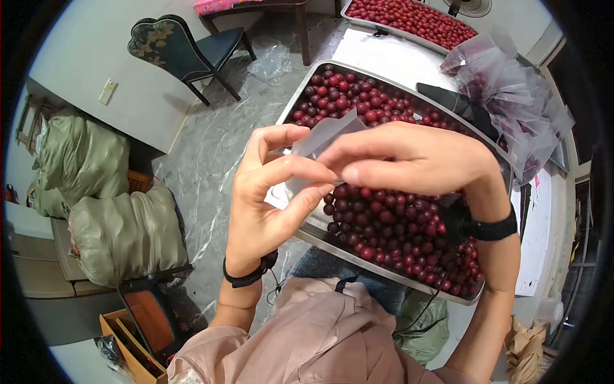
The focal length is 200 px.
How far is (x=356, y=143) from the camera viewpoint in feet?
0.496

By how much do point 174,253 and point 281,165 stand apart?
1.466 meters

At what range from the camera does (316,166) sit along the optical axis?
0.154 meters

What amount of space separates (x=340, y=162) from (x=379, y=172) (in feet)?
0.140

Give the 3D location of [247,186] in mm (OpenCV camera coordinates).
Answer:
(-46, -2, 149)

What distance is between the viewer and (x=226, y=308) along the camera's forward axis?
0.892 feet

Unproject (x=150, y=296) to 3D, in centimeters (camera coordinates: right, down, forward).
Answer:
(-91.6, 63.0, 75.5)

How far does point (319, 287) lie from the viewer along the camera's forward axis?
471mm

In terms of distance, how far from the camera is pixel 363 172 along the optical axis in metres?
0.143

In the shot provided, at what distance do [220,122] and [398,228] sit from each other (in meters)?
1.545

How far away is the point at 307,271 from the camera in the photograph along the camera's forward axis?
0.532m

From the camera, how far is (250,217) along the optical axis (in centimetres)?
15.5

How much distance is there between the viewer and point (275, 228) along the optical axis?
163 millimetres

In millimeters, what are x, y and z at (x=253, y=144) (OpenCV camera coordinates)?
(-48, -41, 169)

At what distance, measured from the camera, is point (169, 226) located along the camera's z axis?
44.87 inches

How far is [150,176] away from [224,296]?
5.735 feet

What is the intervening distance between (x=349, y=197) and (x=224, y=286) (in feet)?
0.873
